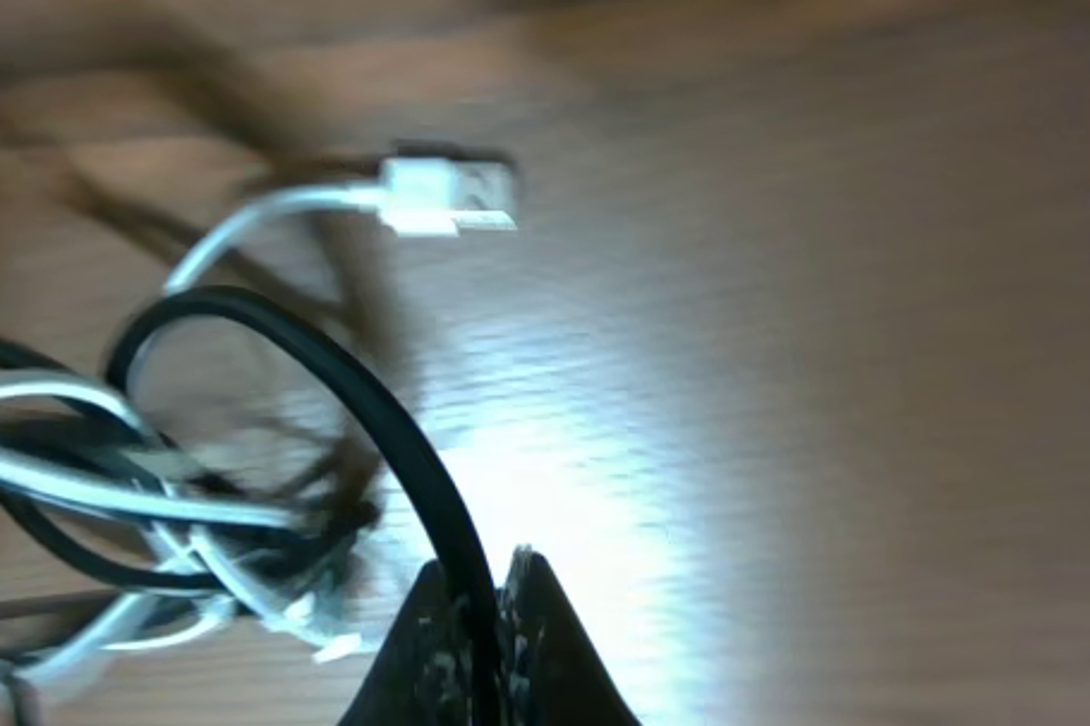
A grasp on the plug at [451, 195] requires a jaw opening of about 0.6 in.
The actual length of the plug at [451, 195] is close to 1.1 in.
